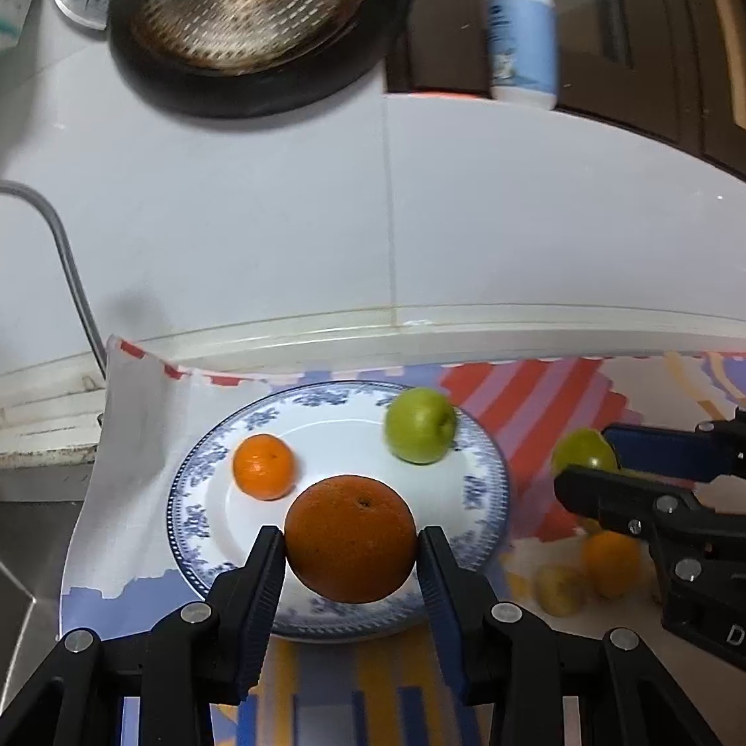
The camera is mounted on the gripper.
Operator: Sweeping a sheet leftward across the whole view, which ends up covered last: the green apple or the small orange mandarin seen at x=263, y=466?
Robot: the small orange mandarin
Operator: From the viewpoint of someone standing in front of the camera but facing away from the lens, on which side, left or right, does the green apple sit relative to the small orange mandarin seen at x=263, y=466?
Robot: right
